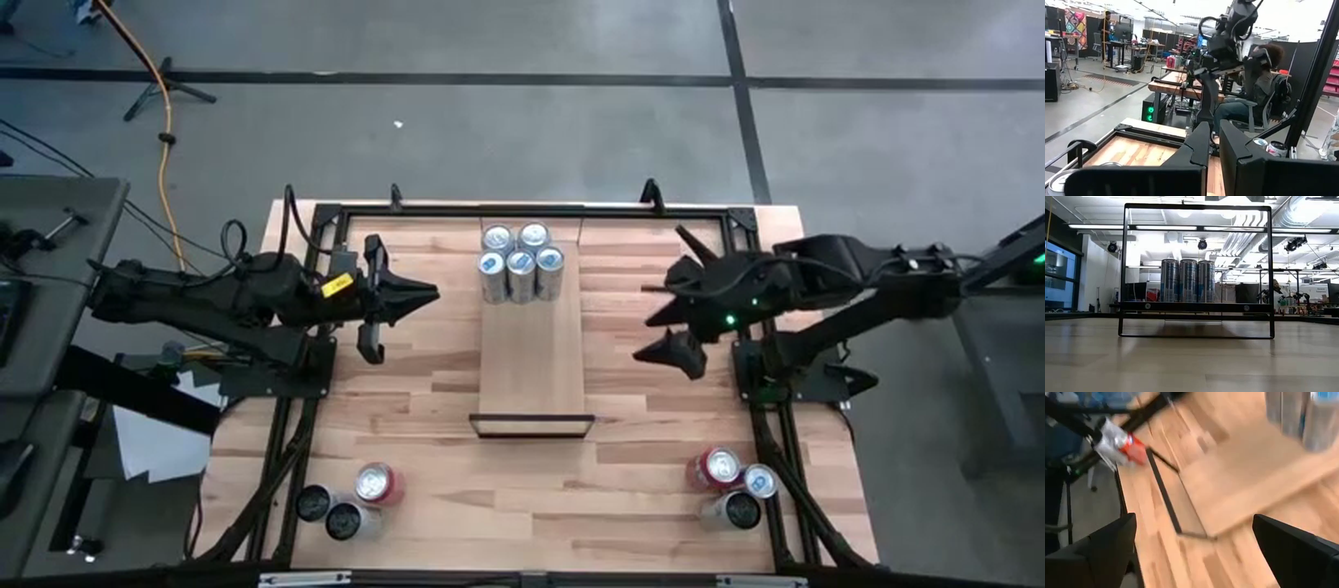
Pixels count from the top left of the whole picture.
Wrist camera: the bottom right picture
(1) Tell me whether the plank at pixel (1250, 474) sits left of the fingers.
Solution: Nope.
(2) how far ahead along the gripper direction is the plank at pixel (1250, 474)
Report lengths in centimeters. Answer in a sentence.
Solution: Moving straight along its axis, the tool tip reaches the level of the plank at pixel (1250, 474) after 28.4 cm.
